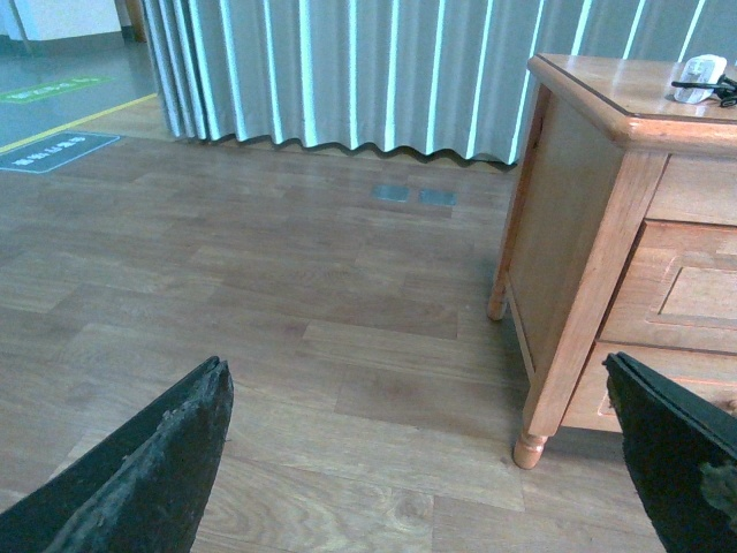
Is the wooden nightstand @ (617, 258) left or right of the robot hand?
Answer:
Confirmed: right.
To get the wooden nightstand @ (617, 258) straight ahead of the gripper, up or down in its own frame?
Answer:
For pointing at the wooden nightstand @ (617, 258), the required vertical shift in the gripper's own frame is down.
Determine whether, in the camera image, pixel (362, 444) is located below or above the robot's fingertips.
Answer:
In the camera image, pixel (362, 444) is below the robot's fingertips.
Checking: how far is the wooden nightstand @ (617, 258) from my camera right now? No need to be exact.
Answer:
The wooden nightstand @ (617, 258) sits about 0.46 m away.
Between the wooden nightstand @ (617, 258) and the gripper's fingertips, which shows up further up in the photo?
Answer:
In the photo, the wooden nightstand @ (617, 258) appears further up.
